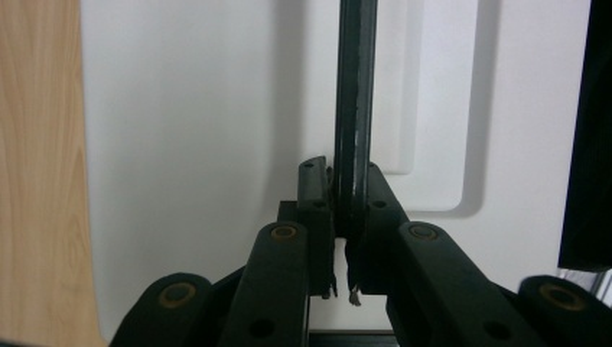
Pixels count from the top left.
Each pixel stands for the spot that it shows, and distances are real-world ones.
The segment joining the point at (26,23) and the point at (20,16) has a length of 7 mm.
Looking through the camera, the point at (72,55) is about 303 mm away.
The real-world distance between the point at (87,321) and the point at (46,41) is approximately 303 mm.
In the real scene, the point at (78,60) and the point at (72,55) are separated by 6 mm, point to point.
